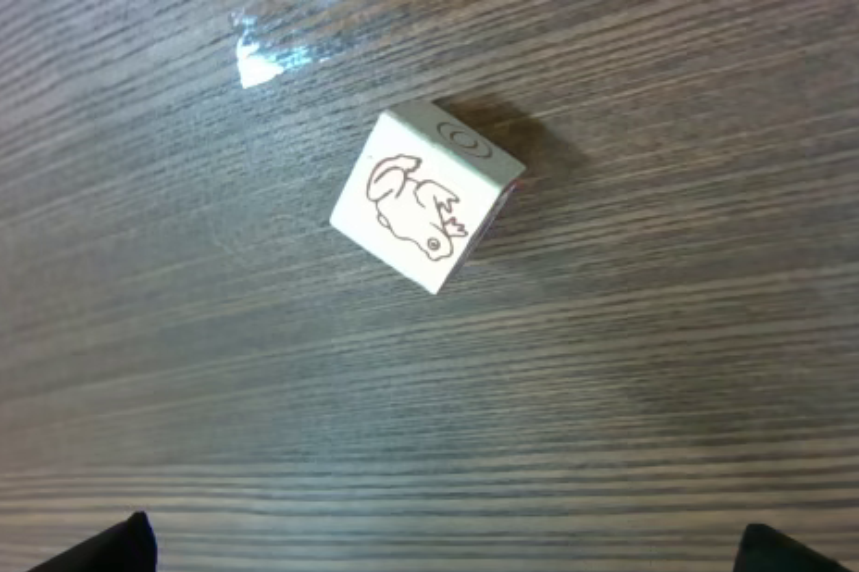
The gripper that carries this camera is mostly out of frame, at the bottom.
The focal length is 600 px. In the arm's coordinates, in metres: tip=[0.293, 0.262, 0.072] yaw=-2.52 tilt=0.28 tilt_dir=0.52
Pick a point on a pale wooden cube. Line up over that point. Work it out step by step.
Pale wooden cube: pixel (432, 182)
Spot straight below the gripper: (528, 345)
Error right in the picture ≈ -0.018 m
Error up in the picture ≈ 0.049 m
Picture right, in the arm's axes = (cos(yaw), sin(yaw)) = (cos(-2.52), sin(-2.52)) = (-0.813, -0.582)
Picture up, in the arm's axes = (-sin(yaw), cos(yaw)) = (0.582, -0.813)
Move = error right * picture right + error up * picture up = -0.018 * (-0.813, -0.582) + 0.049 * (0.582, -0.813) = (0.043, -0.029) m
New position = tip + move = (0.293, 0.262) + (0.043, -0.029) = (0.336, 0.233) m
Length of the move = sqrt(0.043^2 + (-0.029)^2) = 0.052 m
Lined up already (within 0.02 m)? 0.052 >= 0.02, so no
